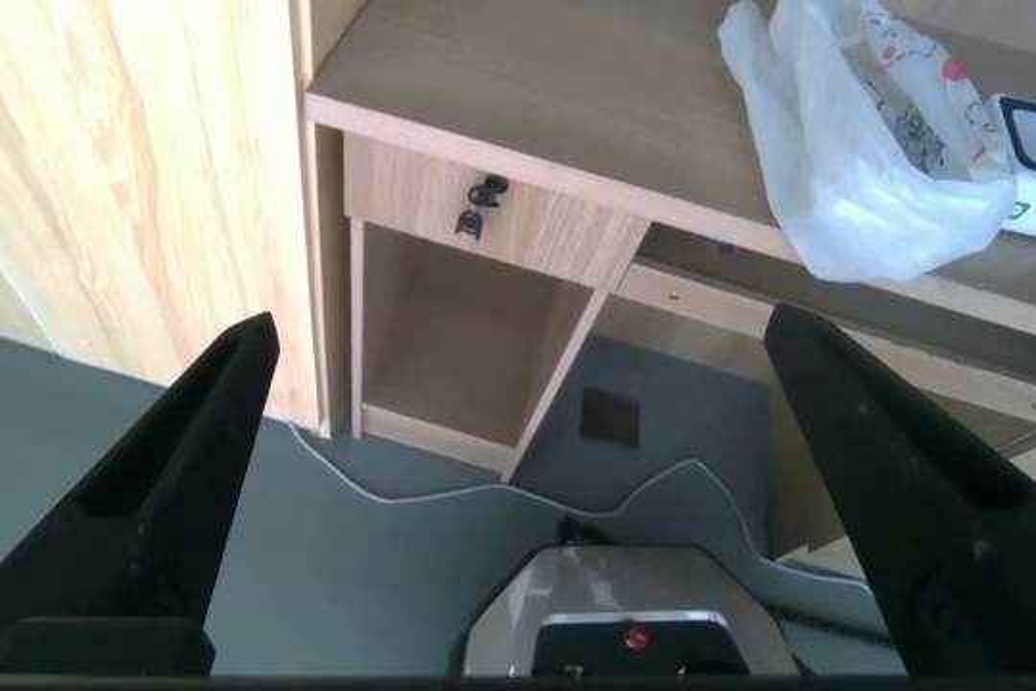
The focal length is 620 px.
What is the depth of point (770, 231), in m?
0.524
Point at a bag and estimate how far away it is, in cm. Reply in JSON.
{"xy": [889, 175], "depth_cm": 43.2}
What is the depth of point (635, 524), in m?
1.091
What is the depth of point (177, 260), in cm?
74.7
